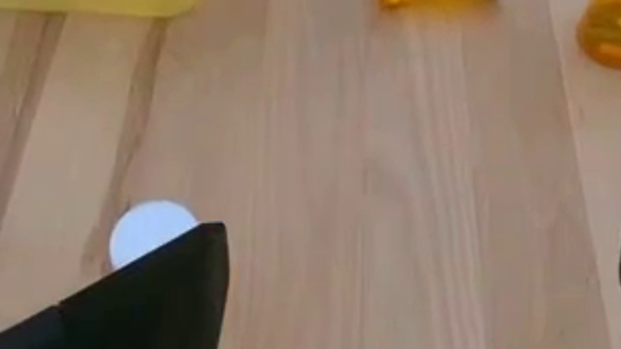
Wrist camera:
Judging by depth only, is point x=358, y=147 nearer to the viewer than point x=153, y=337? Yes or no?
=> No
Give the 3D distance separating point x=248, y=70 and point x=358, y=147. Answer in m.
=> 0.063 m
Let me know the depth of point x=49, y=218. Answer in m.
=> 0.265 m
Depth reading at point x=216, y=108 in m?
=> 0.289 m
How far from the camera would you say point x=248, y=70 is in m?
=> 0.299 m
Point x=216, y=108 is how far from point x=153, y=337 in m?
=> 0.215 m
